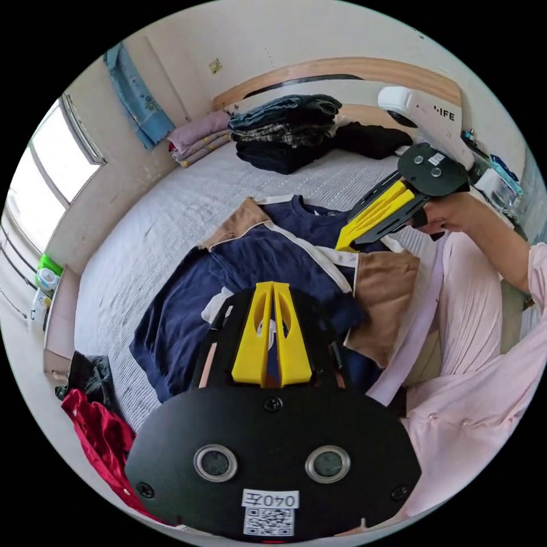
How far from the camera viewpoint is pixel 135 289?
46.1 centimetres

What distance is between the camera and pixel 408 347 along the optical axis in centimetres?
20.7

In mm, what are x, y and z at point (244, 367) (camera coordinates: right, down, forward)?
(-15, 39, 63)

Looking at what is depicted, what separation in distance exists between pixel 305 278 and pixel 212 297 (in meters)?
0.206

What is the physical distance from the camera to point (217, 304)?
0.317 m

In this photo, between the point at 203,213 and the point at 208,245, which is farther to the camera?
the point at 203,213

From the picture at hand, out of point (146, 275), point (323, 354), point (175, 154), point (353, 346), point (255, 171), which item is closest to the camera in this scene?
point (323, 354)

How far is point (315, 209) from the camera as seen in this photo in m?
0.378

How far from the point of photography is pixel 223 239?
411 millimetres

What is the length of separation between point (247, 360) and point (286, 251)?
0.277 m

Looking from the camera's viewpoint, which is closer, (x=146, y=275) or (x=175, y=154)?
(x=146, y=275)

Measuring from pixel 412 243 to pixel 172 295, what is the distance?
2.000ft

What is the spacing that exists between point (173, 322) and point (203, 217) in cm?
39.6

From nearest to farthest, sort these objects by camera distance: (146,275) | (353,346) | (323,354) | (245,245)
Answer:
(323,354) < (353,346) < (245,245) < (146,275)

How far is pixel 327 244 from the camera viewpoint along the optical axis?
0.323 metres

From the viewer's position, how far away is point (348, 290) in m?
0.260

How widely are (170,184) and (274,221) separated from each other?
1.166 m

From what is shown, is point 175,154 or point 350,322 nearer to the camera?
point 350,322

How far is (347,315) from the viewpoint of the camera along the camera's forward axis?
0.239 meters

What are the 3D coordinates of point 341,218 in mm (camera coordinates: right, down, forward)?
(142, -133, 329)

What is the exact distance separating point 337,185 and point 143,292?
73.4 centimetres

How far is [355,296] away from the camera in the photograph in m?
0.259

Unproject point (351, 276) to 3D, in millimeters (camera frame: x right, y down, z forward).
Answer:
(137, -3, 277)
